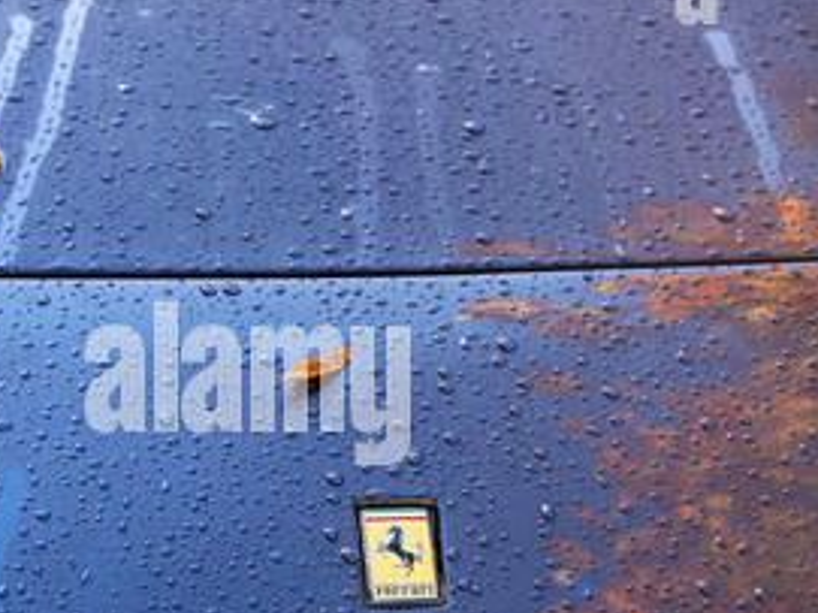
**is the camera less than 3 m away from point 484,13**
yes

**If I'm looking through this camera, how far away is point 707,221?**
around 1.27 m

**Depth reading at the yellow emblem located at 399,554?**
around 1.16 m

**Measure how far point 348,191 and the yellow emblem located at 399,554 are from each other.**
around 0.27 m

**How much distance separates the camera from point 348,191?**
around 1.28 m

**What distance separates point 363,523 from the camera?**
around 1.17 m

